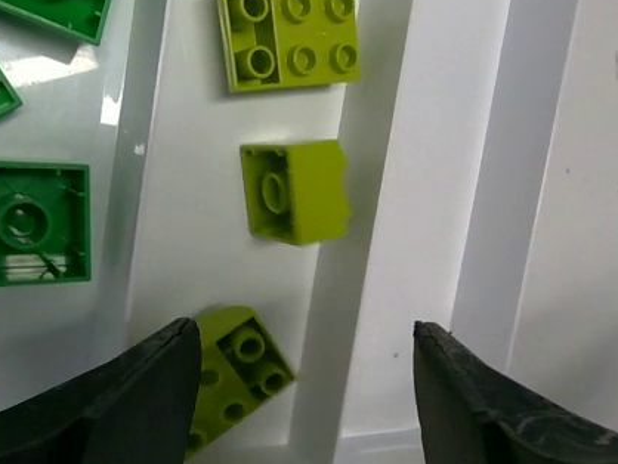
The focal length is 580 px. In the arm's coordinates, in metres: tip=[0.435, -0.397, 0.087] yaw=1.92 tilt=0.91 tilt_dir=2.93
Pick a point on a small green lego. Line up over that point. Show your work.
Small green lego: at (19, 212)
Spot straight below the gripper: (207, 292)
Offset right in the picture: about -0.058 m
Offset up in the picture: about 0.031 m
Picture right, in the arm's axes = (cos(yaw), sin(yaw)) = (cos(1.92), sin(1.92)) = (-0.342, 0.940)
Picture up, in the arm's axes = (-sin(yaw), cos(yaw)) = (-0.940, -0.342)
Move = offset right * picture right + offset up * picture up = -0.058 * (-0.342, 0.940) + 0.031 * (-0.940, -0.342) = (-0.009, -0.065) m
Goal = tip + move = (0.435, -0.397) + (-0.009, -0.065) = (0.426, -0.462) m
Distance to move = sqrt((-0.009)^2 + (-0.065)^2) = 0.066 m
Already lined up (within 0.02 m)? 0.066 >= 0.02, so no
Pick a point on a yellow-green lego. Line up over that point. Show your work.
Yellow-green lego: at (246, 370)
Spot straight below the gripper: (207, 292)
Offset right in the picture: about 0.007 m
Offset up in the picture: about -0.025 m
Picture right, in the arm's axes = (cos(yaw), sin(yaw)) = (cos(1.92), sin(1.92)) = (-0.342, 0.940)
Picture up, in the arm's axes = (-sin(yaw), cos(yaw)) = (-0.940, -0.342)
Move = offset right * picture right + offset up * picture up = 0.007 * (-0.342, 0.940) + (-0.025) * (-0.940, -0.342) = (0.021, 0.015) m
Goal = tip + move = (0.435, -0.397) + (0.021, 0.015) = (0.456, -0.382) m
Distance to move = sqrt(0.021^2 + 0.015^2) = 0.026 m
Already lined up (within 0.02 m)? 0.026 >= 0.02, so no
